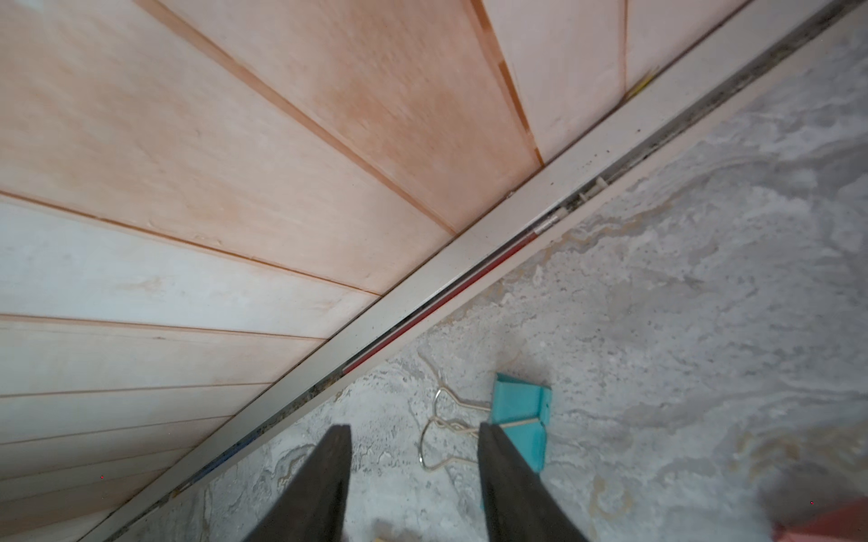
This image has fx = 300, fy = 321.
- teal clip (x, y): (519, 412)
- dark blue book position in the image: not found
